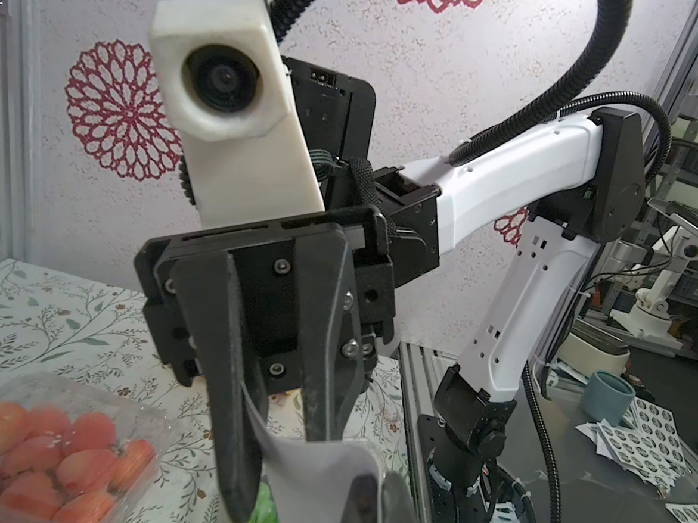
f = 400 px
What is the distance that the fingertips are from the strawberry box at 40,470 (centimetres)? Just the number.
Answer: 40
